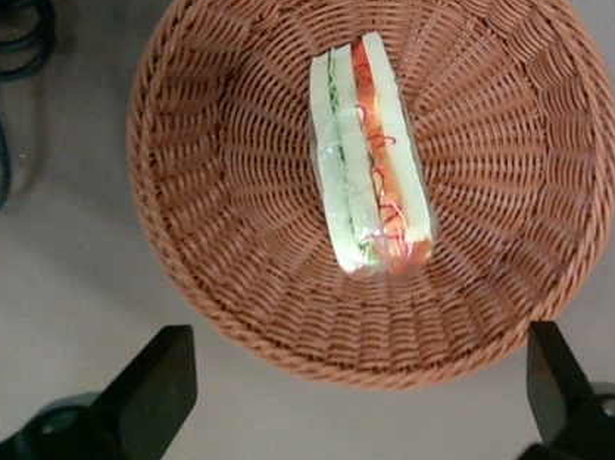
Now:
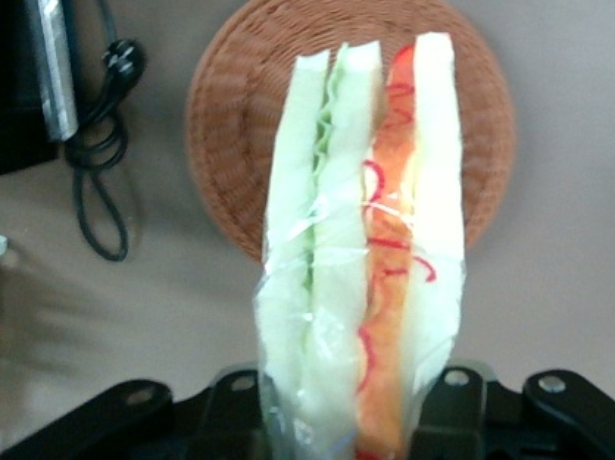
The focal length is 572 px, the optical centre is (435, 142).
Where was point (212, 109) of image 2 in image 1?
[185, 55]
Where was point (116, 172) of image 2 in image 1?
[23, 88]
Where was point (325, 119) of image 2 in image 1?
moved
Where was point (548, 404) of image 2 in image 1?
on the gripper
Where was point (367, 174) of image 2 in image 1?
moved
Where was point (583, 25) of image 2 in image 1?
out of view
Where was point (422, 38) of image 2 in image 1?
moved
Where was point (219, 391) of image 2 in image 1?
on the gripper
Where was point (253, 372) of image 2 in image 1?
on the gripper
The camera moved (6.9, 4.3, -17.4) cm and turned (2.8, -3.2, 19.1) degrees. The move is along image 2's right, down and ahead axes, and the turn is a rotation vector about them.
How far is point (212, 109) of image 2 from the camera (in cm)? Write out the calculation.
In image 1: (185, 55)
Lens distortion: small
Without the rotation = (185, 55) rotated by (-2.8, 3.2, -19.1) degrees = (213, 164)
Parallax in y = 164 - 109 = 55 px
Pixels from centre = 164 - 142 = 22 px
Depth = (focal length * move down - pixels from centre * move ahead) / parallax = (572 * 4.3 - 22 * (-17.4)) / 55 = (2459.6 - (-382.8)) / 55 = 2842.4 / 55 = 51.7 cm
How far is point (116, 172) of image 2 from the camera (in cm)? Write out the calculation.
In image 1: (23, 88)
Lens distortion: small
Without the rotation = (23, 88) rotated by (-2.8, 3.2, -19.1) degrees = (78, 245)
Parallax in y = 245 - 172 = 73 px
Pixels from centre = 245 - 142 = 103 px
Depth = (focal length * move down - pixels from centre * move ahead) / parallax = (572 * 4.3 - 103 * (-17.4)) / 73 = (2459.6 - (-1792.2)) / 73 = 4251.8 / 73 = 58.2 cm
